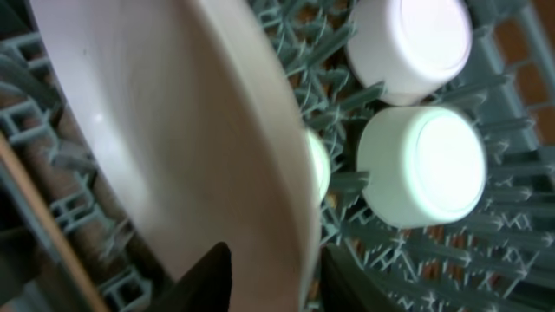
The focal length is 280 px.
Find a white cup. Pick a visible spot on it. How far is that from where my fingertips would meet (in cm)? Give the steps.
Where the fingertips would meet: at (274, 258), depth ~ 9.5 cm
White cup: at (409, 44), depth ~ 21.2 cm
Ahead = object depth - fingertip depth = 21.2 - 9.5 = 11.7 cm
Right of the fingertips ~ 10.2 cm
Down from the fingertips ~ -11.8 cm
Distance = sqrt(ahead**2 + right**2 + down**2) = sqrt(11.7**2 + 10.2**2 + (-11.8)**2) = 19.5 cm
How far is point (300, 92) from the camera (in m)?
0.254
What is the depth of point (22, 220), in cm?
18.9
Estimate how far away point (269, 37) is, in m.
0.252
